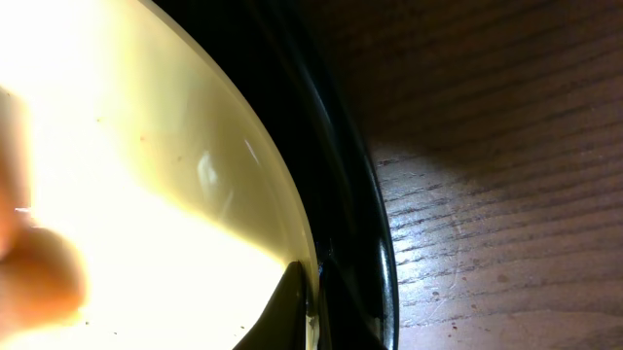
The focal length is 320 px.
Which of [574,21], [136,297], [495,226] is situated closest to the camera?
[574,21]

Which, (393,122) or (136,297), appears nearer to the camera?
(393,122)

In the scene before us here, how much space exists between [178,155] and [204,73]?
2.5 cm

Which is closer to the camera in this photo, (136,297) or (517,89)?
(517,89)

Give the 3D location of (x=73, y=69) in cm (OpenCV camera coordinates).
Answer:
(-6.5, -2.9, 8.6)

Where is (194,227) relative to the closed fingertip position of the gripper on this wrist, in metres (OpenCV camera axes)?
(-0.037, -0.017, 0.006)

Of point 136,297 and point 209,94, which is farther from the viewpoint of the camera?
point 136,297

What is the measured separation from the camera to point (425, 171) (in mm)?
88

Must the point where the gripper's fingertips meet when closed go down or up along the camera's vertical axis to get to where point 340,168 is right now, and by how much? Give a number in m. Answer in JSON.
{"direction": "up", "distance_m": 0.036}

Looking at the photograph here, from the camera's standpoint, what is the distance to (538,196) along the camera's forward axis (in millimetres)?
87

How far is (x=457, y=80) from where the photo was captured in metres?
0.078

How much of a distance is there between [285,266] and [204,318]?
0.133 feet

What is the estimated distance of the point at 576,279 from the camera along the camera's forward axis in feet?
0.313

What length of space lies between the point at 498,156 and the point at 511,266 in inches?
1.48

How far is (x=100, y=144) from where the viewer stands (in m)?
0.094

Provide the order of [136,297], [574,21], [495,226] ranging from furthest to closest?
[136,297] > [495,226] > [574,21]

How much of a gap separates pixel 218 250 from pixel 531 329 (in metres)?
0.108

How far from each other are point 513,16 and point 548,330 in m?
0.100

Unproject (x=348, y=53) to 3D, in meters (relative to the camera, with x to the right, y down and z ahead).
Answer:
(0.010, -0.030, 0.079)

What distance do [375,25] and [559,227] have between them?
0.253ft

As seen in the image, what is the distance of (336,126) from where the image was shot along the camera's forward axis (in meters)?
0.085

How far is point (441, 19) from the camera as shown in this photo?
74 millimetres

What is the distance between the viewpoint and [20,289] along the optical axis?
118 mm

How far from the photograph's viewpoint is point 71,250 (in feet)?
0.365

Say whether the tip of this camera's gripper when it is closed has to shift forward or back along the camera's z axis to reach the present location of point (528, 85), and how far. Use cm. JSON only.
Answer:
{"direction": "back", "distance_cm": 1.8}

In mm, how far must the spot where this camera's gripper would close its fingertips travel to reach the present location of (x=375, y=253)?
23

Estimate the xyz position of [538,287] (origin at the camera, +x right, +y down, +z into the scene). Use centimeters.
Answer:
(7.2, 3.6, 9.8)
